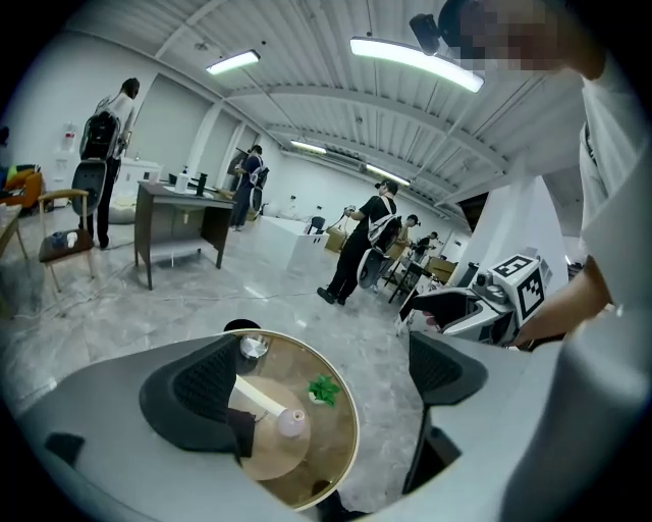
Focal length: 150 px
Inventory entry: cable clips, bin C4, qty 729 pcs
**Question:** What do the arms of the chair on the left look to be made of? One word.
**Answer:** Wood

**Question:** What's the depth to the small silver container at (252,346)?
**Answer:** 0.48 m

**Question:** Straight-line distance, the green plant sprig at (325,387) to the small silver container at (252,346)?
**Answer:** 0.29 m

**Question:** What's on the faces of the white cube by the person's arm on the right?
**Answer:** Black-and-white square fiducial-style markers

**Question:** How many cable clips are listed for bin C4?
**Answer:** Bin C4 is listed with 729 pcs of cable clips.

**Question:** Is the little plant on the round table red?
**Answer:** No, the little plant on the round table is green.

